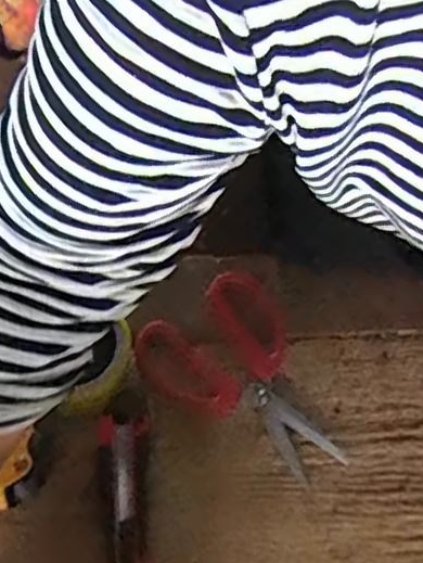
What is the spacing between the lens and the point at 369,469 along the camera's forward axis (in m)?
0.63

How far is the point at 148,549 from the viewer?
1.881ft

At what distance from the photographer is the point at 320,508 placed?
609 millimetres

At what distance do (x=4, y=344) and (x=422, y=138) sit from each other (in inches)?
8.81

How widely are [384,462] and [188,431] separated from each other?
0.16m

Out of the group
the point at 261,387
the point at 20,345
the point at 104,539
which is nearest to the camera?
the point at 20,345

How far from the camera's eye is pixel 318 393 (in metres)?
0.65

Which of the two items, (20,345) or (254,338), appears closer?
(20,345)

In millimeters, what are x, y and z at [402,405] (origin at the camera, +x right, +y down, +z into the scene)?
(160, 101, 653)

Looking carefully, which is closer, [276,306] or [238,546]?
[238,546]

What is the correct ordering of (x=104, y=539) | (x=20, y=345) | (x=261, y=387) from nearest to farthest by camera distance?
(x=20, y=345), (x=104, y=539), (x=261, y=387)

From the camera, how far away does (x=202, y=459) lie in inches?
24.01

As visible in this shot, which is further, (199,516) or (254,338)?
(254,338)

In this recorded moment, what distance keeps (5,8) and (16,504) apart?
4.084 feet

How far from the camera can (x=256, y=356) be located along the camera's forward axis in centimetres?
65.0

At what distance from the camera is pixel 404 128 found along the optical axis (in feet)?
0.94

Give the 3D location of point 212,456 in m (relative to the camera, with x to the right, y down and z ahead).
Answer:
(-0.001, 0.137, 0.613)

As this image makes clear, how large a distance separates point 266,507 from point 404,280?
0.26 meters

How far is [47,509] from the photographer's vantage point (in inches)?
22.47

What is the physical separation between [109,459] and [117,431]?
0.073 ft

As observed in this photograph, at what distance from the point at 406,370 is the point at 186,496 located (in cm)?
22.2

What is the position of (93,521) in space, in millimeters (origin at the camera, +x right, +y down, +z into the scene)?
(-90, 178, 572)

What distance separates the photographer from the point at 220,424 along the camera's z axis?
624 mm
